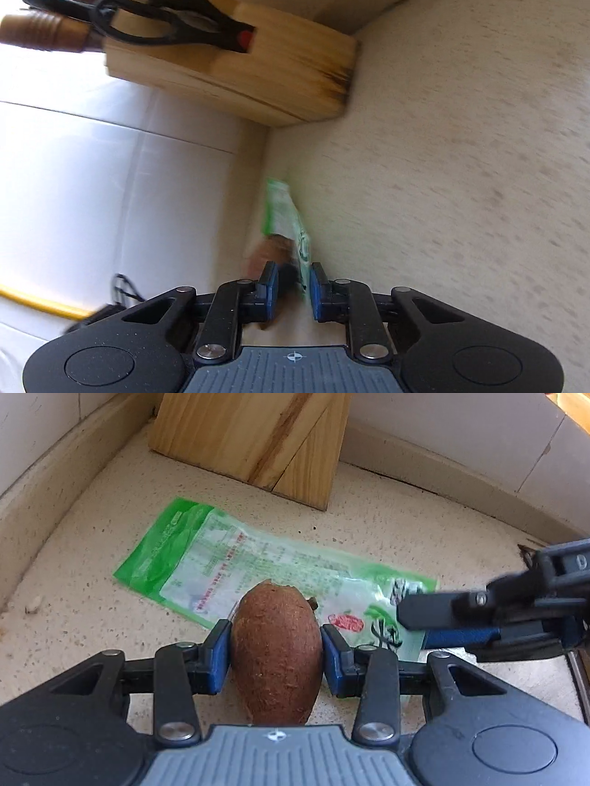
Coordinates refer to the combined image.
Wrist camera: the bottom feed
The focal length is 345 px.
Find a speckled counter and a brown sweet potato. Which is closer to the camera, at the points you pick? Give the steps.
Speckled counter: at (67, 599), depth: about 15.5 cm
Brown sweet potato: at (276, 652), depth: about 11.6 cm
Depths: 11.6 < 15.5
Closer: brown sweet potato
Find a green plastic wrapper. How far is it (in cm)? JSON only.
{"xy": [226, 561], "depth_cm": 20.3}
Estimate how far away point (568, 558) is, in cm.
10.2
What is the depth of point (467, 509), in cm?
35.2
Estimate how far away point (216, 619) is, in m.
0.175
